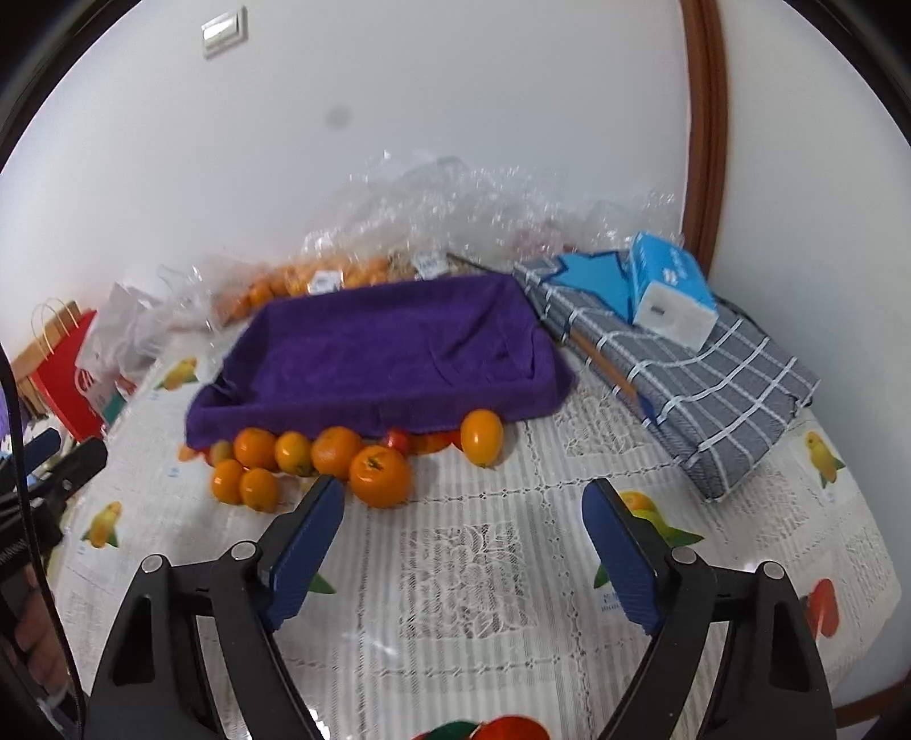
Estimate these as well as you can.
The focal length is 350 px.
If the blue tissue pack is struck on the side facing toward the oval orange fruit seen at (x=481, y=437), which way does it get knocked from the camera's view, left or right?
right
If the camera were level and pointing due north, would the blue tissue pack be toward the west or east?
east
In pixel coordinates where y counts downward from the top row, which of the blue tissue pack or the oval orange fruit seen at (x=481, y=437) has the smaller y value?
the blue tissue pack
Scanning upward from the bottom edge of the image, which of the blue tissue pack or the oval orange fruit seen at (x=481, y=437) do you hit first?
the oval orange fruit
